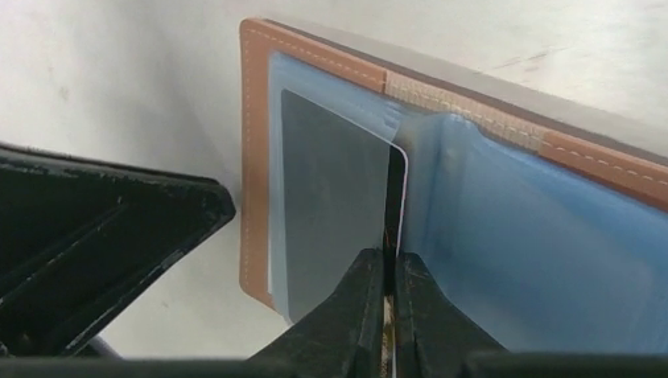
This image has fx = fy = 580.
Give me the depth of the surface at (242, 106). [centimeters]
19.8 cm.
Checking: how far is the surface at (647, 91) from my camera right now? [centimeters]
11.4 cm.
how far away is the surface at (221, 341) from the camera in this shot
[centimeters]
25.3 cm.
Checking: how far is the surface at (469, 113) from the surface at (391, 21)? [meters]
0.035 m.
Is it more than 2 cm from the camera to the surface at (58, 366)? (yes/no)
Yes.
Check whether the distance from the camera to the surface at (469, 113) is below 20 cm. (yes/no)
Yes.
